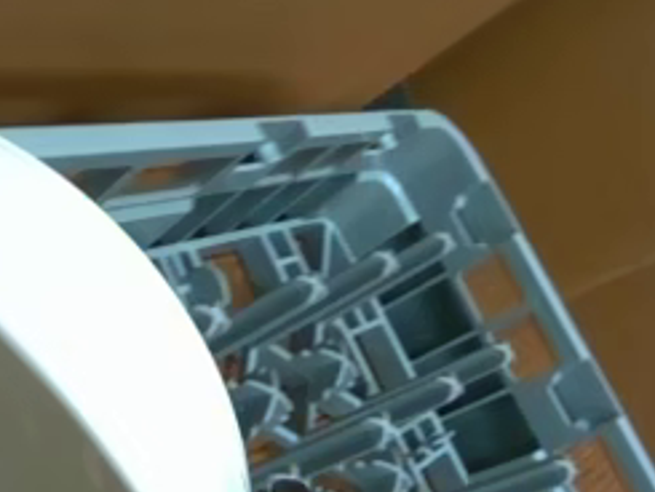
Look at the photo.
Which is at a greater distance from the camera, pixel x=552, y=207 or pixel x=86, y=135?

pixel x=552, y=207

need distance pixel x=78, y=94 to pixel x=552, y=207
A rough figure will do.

about 36 centimetres

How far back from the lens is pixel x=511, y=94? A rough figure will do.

about 61 centimetres

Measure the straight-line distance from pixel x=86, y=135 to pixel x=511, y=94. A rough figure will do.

about 43 centimetres

